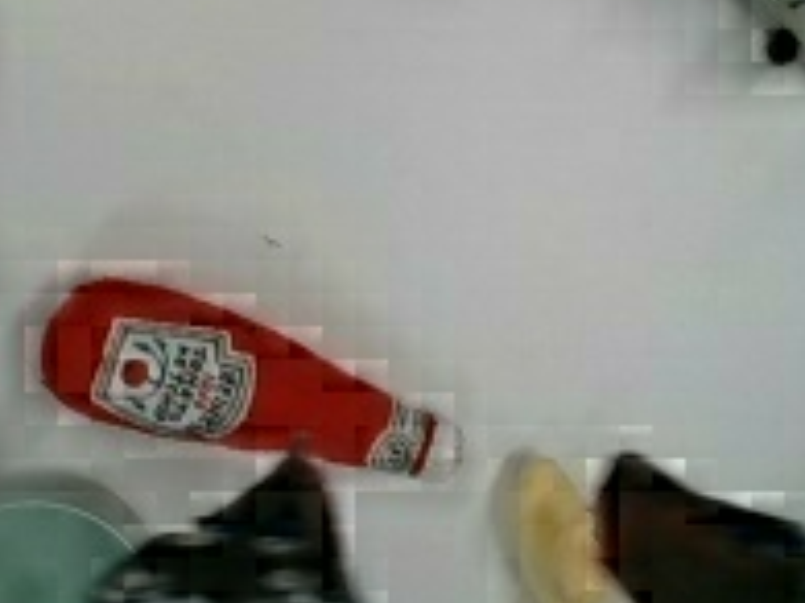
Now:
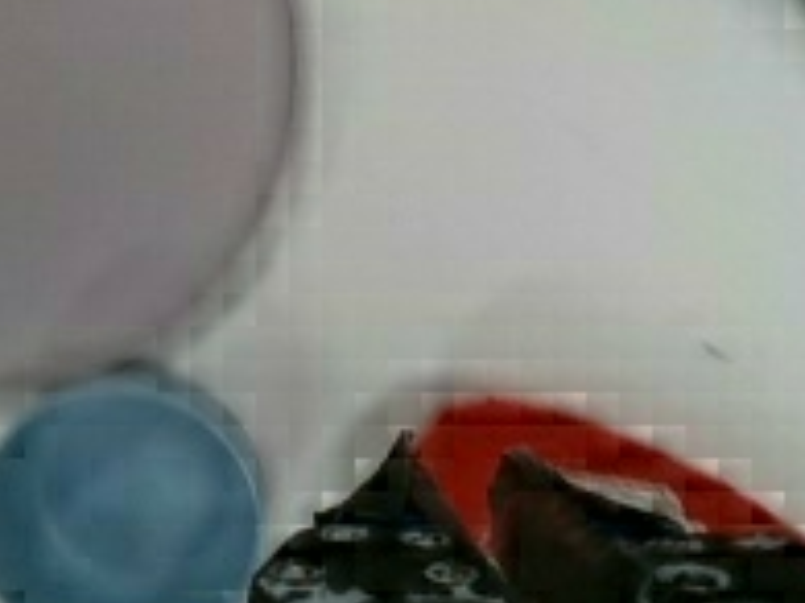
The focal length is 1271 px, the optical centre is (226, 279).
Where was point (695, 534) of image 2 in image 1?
on the gripper
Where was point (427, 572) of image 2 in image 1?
on the gripper
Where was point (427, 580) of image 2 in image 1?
on the gripper
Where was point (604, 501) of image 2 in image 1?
on the gripper
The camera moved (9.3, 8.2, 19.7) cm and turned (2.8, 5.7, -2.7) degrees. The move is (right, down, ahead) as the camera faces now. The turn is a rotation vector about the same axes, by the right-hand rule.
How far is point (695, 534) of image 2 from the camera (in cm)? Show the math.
Same point in image 1: it moves with the camera, so can't triangulate
Depth by eye ≈ 13.9 cm
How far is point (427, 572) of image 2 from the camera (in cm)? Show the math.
Same point in image 1: it moves with the camera, so can't triangulate
Depth by eye ≈ 12.6 cm
